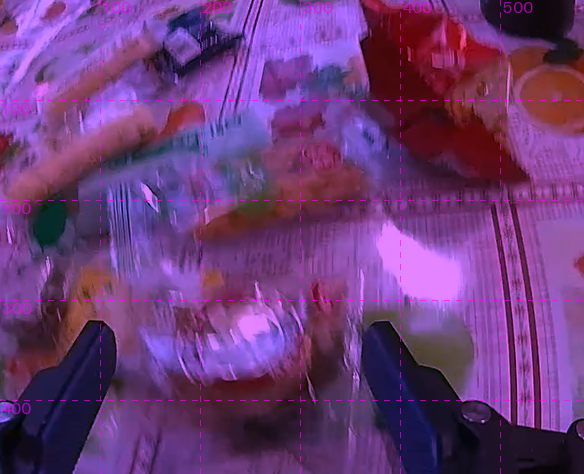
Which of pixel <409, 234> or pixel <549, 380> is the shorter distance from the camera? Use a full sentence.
Out of pixel <409, 234> and pixel <549, 380>, closest to the camera is pixel <549, 380>.

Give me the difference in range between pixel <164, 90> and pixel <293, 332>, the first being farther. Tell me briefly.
Depth-wise, pixel <164, 90> exceeds pixel <293, 332> by 12.1 centimetres.

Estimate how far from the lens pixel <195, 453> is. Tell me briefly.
In camera coordinates, pixel <195, 453> has a depth of 12.4 centimetres.

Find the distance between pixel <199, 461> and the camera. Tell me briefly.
The camera depth at pixel <199, 461> is 12.2 centimetres.

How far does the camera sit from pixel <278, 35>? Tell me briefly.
Looking through the camera, pixel <278, 35> is about 23.5 centimetres away.

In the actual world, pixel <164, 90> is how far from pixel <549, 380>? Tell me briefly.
As the crow flies, pixel <164, 90> to pixel <549, 380> is 23.6 centimetres.

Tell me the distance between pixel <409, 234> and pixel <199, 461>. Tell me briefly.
Straight-line distance, pixel <409, 234> to pixel <199, 461>: 10.4 centimetres.

